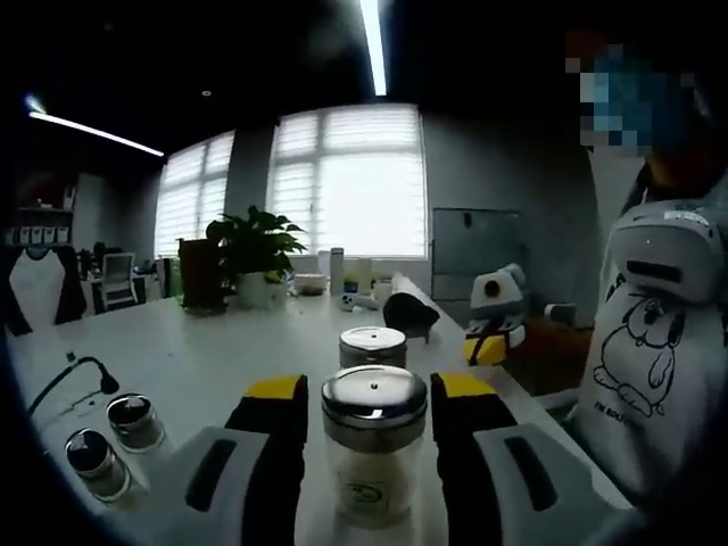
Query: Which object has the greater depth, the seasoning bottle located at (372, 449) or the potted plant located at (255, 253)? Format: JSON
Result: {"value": "potted plant"}
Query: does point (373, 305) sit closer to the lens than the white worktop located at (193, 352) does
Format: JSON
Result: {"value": false}
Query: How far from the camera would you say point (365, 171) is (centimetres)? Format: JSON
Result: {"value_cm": 239.7}
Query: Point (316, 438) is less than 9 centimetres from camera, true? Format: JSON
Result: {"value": false}
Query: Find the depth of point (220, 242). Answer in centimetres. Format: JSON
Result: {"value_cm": 74.2}
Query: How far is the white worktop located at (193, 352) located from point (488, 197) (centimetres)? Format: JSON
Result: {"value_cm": 257.8}
